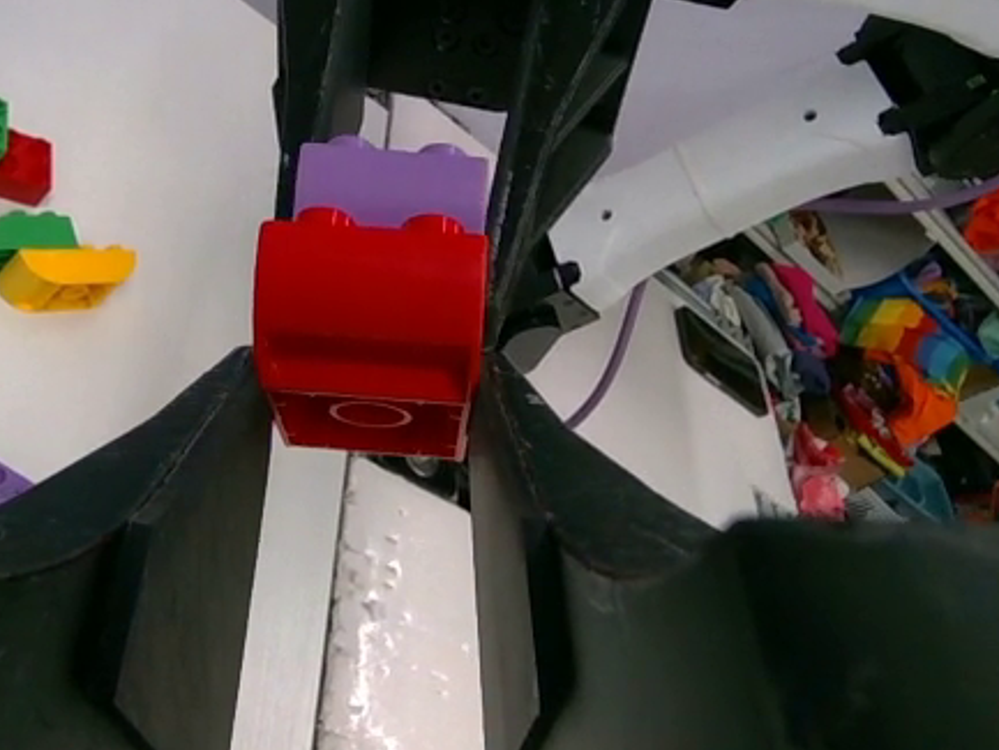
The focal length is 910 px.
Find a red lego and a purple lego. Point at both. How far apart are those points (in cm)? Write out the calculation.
Red lego: at (367, 312), depth ~ 12.1 cm
Purple lego: at (377, 185), depth ~ 14.8 cm
Gap across the image ~ 1.9 cm
Depth gap = 14.8 - 12.1 = 2.7 cm
Straight-line distance = sqrt(gap across the image**2 + depth gap**2) = sqrt(1.9**2 + 2.7**2) = 3.3 cm
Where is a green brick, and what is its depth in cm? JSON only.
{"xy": [14, 231], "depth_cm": 42.5}
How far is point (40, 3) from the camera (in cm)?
55.7
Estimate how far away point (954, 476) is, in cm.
315.5
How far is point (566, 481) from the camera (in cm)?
9.1
